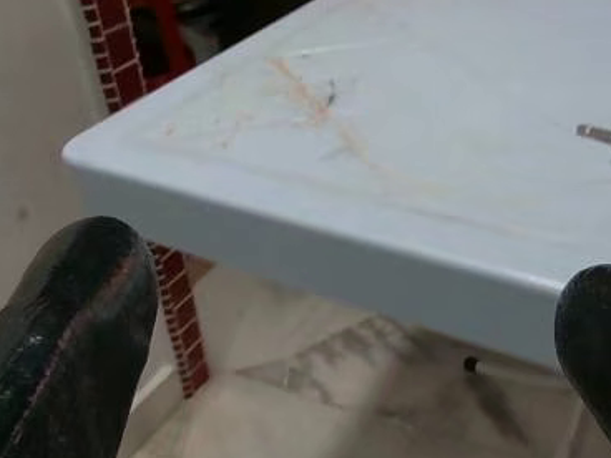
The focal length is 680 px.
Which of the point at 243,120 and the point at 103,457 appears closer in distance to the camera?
the point at 103,457

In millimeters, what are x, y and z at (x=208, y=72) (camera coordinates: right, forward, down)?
(-66, 462, -108)

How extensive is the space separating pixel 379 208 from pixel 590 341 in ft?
0.705

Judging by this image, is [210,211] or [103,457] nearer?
[103,457]

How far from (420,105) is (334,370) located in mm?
836

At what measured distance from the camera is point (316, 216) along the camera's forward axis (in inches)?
12.13

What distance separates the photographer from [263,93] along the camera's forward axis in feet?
1.400

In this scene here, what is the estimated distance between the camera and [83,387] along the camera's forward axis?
0.241 feet

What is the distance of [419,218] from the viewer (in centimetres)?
30.1

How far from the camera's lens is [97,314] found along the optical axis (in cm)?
7.8

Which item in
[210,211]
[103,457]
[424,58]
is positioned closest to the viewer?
[103,457]

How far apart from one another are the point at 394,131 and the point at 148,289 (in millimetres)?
288

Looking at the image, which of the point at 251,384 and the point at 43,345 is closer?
the point at 43,345

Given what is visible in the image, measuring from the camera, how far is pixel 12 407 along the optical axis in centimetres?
6.1

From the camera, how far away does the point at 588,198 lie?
0.998ft

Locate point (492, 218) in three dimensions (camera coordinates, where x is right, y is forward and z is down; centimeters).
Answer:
(8.3, 29.6, -0.5)

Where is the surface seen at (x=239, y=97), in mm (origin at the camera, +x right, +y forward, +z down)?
(-41, 424, -83)

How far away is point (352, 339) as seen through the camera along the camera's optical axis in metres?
1.231

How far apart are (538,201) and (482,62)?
17.3 cm

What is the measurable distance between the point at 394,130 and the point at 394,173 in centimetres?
4.6

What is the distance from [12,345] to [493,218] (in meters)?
0.256

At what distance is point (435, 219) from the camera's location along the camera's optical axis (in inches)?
11.75

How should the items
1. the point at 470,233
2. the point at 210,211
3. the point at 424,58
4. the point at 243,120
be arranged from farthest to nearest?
the point at 424,58
the point at 243,120
the point at 210,211
the point at 470,233
